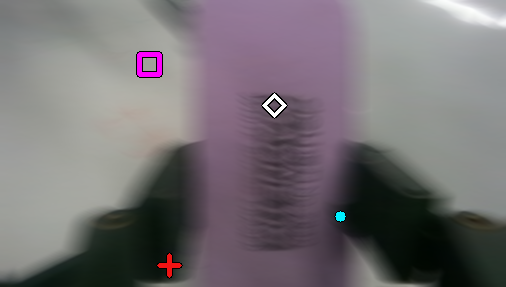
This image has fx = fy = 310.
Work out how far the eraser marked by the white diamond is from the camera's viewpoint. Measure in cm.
About 8.4 cm from the camera.
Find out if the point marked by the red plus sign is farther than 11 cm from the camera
No.
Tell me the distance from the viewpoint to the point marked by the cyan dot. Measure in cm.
Maybe 8.7 cm.
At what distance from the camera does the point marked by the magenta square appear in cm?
Looks like 27.0 cm.
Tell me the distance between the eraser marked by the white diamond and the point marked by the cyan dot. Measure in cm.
3.6 cm or so.
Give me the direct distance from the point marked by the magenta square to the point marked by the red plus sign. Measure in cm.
23.5 cm
